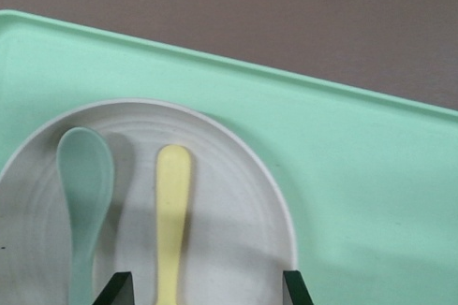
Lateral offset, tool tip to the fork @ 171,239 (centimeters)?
2.8 to the left
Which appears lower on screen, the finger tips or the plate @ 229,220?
the finger tips
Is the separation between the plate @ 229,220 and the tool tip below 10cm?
yes
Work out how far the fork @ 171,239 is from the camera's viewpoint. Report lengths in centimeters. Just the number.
24.1
